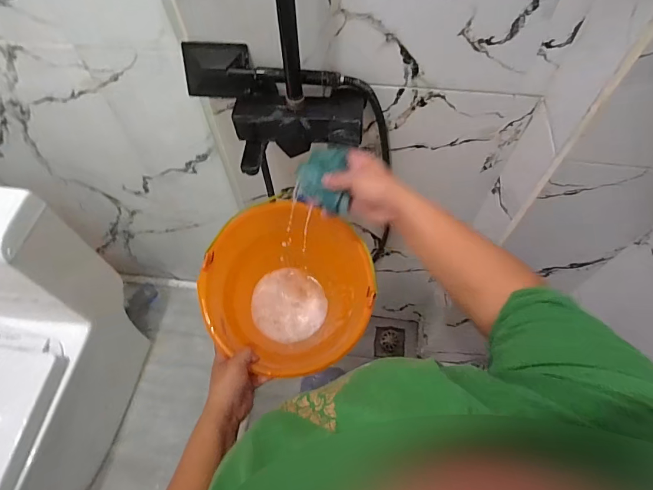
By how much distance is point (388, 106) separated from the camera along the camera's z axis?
2.143ft

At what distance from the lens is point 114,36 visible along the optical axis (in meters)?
0.652

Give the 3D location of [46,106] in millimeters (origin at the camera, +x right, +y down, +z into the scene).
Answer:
(-587, -291, 826)

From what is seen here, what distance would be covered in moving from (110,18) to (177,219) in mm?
609

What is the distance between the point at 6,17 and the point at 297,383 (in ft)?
4.039

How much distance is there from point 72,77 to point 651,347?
1.091 m

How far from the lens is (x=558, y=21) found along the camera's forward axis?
0.505m

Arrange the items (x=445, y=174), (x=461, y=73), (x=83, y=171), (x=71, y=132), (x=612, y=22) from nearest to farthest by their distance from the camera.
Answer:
1. (x=612, y=22)
2. (x=461, y=73)
3. (x=445, y=174)
4. (x=71, y=132)
5. (x=83, y=171)

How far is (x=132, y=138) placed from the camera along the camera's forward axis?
88.1 cm

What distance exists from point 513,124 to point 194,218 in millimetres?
853

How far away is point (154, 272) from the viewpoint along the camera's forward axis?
56.78 inches

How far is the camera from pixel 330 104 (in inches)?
24.85

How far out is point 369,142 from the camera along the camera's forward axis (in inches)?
28.14

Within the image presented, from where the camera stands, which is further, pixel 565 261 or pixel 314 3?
pixel 565 261

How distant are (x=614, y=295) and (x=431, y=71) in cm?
49.2

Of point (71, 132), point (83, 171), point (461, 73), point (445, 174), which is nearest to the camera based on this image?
point (461, 73)

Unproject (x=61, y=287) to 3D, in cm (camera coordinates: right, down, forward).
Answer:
(-63.2, 10.0, 93.9)

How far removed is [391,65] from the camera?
58.5 cm

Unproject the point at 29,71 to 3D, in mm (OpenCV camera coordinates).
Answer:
(-567, -331, 752)

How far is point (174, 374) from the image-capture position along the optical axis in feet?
4.472

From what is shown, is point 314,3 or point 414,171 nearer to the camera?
point 314,3

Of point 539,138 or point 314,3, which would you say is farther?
point 539,138

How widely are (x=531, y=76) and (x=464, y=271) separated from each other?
328 mm
